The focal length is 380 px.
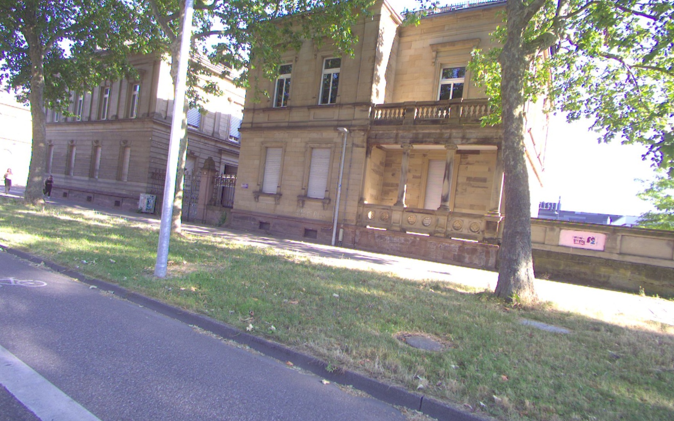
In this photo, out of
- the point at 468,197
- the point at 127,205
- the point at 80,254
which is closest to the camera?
the point at 80,254

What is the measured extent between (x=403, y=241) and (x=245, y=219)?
7.94m

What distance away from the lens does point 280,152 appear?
1755 cm

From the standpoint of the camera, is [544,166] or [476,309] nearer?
[476,309]

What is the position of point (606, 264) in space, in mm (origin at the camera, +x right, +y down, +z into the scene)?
(7735, 1508, 11022)

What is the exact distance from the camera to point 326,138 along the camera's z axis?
16.1m

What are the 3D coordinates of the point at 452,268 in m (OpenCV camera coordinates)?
(3.62, 1.75, 11.98)

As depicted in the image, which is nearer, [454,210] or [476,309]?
[476,309]

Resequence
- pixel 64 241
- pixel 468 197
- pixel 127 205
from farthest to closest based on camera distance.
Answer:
pixel 127 205
pixel 468 197
pixel 64 241

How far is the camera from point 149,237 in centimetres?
1110

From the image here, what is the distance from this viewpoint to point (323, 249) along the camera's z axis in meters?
13.5

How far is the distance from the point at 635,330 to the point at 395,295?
3.76m

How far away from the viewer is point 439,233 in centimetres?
1336

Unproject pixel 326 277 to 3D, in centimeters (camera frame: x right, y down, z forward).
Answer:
(-21, 134, 789)

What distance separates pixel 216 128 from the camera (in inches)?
1039

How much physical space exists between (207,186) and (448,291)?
15316mm

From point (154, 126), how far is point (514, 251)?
21622 mm

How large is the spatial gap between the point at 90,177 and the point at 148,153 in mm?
6792

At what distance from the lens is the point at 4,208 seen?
51.6ft

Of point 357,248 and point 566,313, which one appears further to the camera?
point 357,248

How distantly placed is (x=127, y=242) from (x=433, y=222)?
9.61 meters

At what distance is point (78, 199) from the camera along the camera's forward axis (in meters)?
26.4

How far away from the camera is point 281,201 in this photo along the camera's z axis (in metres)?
17.1
